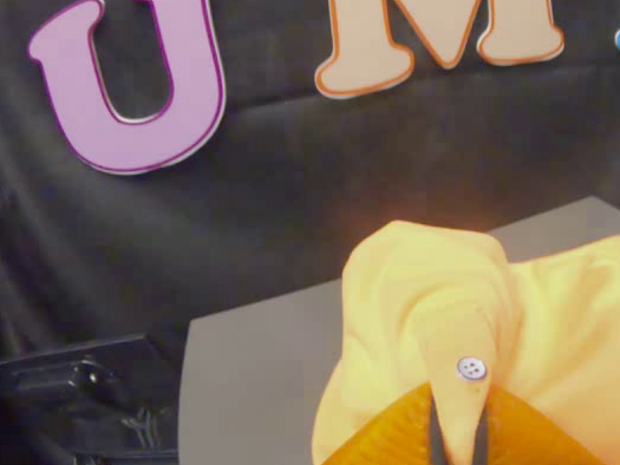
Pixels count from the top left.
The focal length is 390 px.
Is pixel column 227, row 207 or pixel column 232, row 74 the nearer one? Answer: Pixel column 232, row 74
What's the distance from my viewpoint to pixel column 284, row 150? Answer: 48.7 centimeters
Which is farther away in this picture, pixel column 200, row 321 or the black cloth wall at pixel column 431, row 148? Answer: The black cloth wall at pixel column 431, row 148
